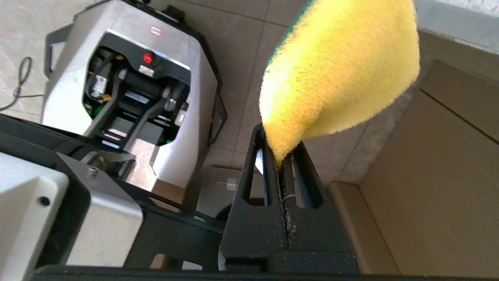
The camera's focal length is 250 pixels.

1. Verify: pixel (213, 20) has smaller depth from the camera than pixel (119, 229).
no
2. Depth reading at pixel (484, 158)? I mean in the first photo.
69.1 cm
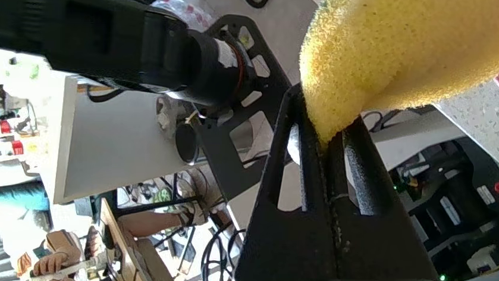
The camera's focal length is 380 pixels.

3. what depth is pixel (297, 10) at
148.9 cm
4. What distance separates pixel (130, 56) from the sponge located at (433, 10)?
31.6 cm
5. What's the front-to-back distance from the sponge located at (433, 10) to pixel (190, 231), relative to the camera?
234.3 cm
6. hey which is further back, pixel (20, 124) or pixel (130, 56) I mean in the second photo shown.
pixel (20, 124)
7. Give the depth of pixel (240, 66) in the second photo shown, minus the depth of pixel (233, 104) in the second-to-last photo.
-62.0 cm
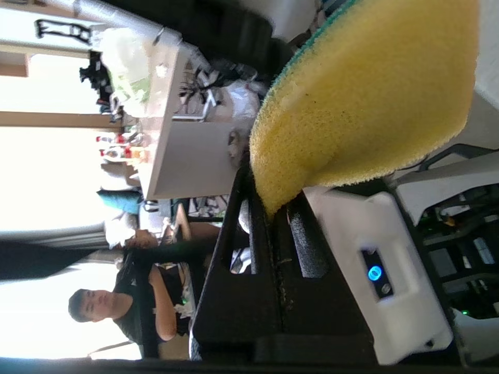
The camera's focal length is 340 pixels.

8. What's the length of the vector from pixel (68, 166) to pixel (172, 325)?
233.0 cm
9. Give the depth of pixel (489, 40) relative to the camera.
32.6 cm
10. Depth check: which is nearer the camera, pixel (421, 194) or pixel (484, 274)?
pixel (484, 274)
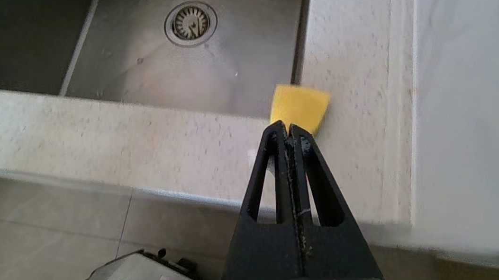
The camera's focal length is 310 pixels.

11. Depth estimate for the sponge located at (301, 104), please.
35.1 cm
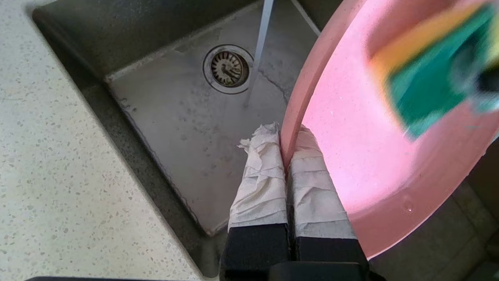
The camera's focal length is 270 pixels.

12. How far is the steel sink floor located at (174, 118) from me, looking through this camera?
52.9 cm
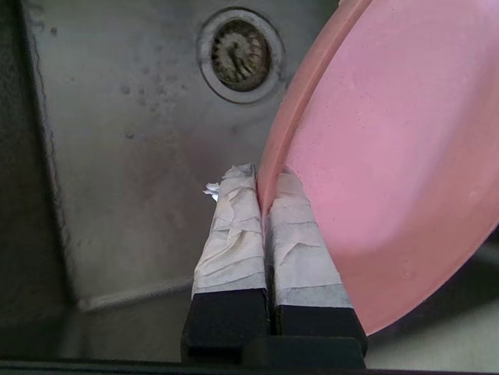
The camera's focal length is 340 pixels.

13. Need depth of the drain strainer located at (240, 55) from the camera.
40.6 cm
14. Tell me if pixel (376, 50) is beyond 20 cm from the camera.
no
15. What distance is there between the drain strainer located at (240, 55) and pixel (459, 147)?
27.6 cm
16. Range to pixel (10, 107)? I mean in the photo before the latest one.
29.6 cm
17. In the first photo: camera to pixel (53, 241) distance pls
24.0 cm
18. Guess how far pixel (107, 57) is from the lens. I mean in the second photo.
34.4 cm
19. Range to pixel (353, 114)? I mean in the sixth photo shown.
14.6 cm
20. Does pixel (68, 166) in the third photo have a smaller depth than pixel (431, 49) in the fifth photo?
no
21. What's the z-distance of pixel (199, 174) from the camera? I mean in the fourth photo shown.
34.8 cm
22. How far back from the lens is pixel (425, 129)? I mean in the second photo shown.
93.2 cm
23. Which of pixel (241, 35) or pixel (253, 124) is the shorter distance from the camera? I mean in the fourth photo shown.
pixel (253, 124)
